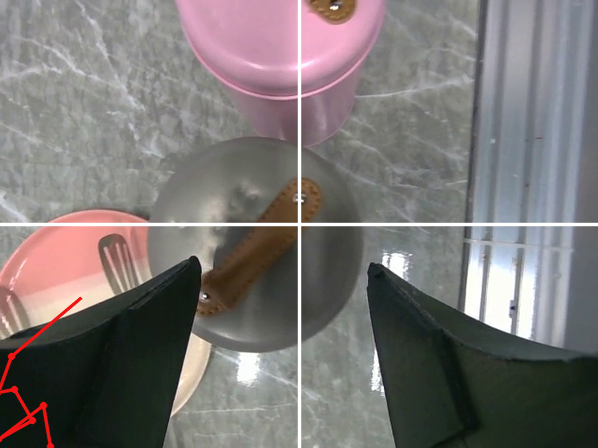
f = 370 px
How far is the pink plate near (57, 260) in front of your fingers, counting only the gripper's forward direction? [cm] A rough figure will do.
10
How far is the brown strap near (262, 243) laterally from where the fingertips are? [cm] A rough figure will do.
left: 1
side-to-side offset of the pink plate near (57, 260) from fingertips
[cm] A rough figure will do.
left: 22
